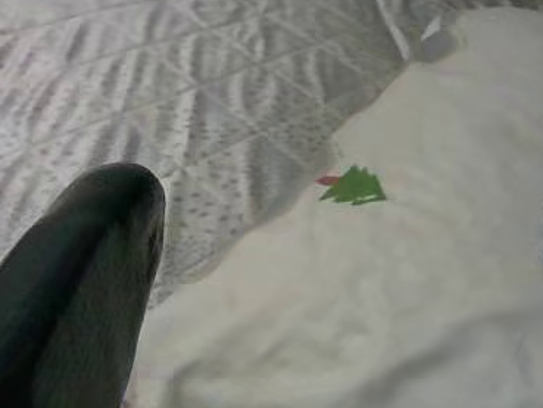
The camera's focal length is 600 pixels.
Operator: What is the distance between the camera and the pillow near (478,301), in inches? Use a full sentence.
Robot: In camera coordinates, the pillow near (478,301) has a depth of 12.6 in.
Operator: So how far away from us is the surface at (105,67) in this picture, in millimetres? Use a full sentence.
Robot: The distance between the lens and the surface at (105,67) is 675 mm.
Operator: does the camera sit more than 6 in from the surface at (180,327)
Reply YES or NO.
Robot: YES.
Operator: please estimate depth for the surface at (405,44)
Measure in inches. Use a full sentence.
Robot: Looking through the camera, the surface at (405,44) is about 31.8 in away.
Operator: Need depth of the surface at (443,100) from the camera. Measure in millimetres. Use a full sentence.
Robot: The surface at (443,100) appears at a camera distance of 447 mm.
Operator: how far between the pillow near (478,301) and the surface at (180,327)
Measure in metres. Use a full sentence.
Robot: Going straight from the pillow near (478,301) to the surface at (180,327) covers 0.184 m.
